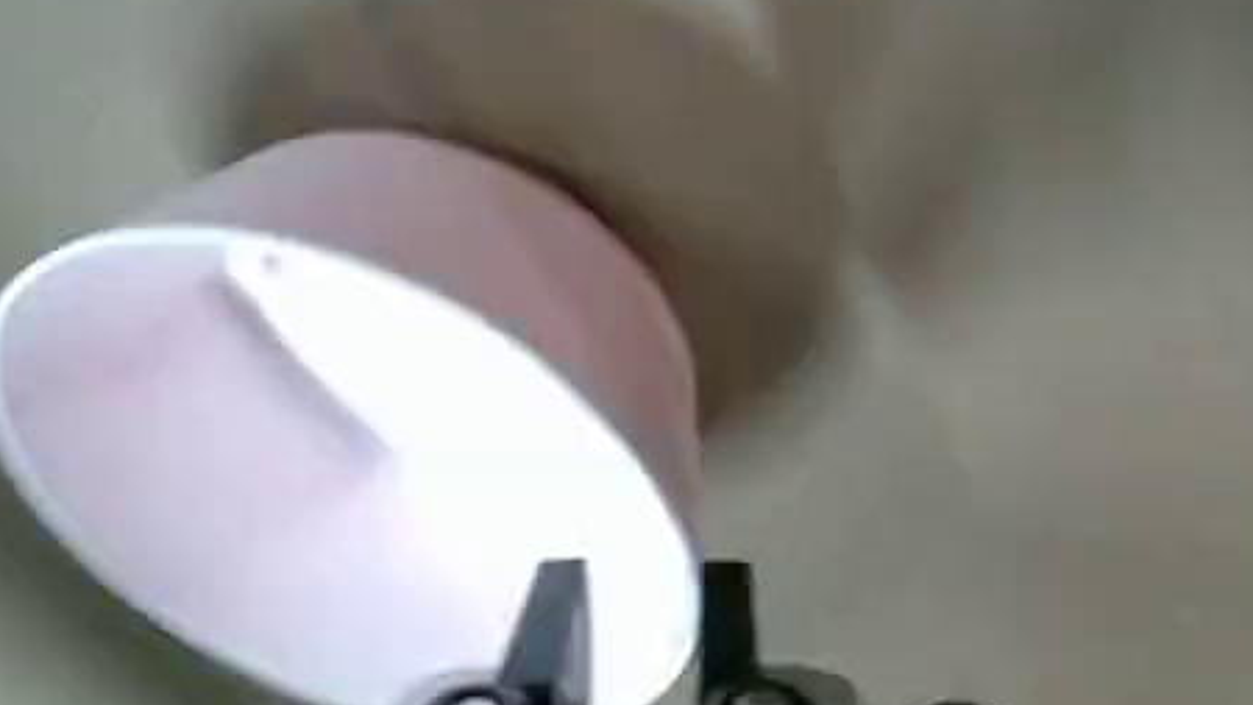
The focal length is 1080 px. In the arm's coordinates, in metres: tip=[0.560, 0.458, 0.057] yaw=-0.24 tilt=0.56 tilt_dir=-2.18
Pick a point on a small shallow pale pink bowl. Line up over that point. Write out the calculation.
Small shallow pale pink bowl: pixel (310, 408)
Where the gripper would land: (726, 363)
Gap right in the picture: about -0.085 m
Gap up in the picture: about -0.023 m
Picture right, in the arm's axes = (cos(yaw), sin(yaw)) = (cos(-0.24), sin(-0.24)) = (0.971, -0.238)
Picture up, in the arm's axes = (-sin(yaw), cos(yaw)) = (0.238, 0.971)
Move = gap right * picture right + gap up * picture up = -0.085 * (0.971, -0.238) + (-0.023) * (0.238, 0.971) = (-0.088, -0.002) m
Target = tip + move = (0.560, 0.458) + (-0.088, -0.002) = (0.472, 0.456) m
Distance to move = sqrt((-0.088)^2 + (-0.002)^2) = 0.088 m
Lined up already (within 0.02 m)? 0.088 >= 0.02, so no
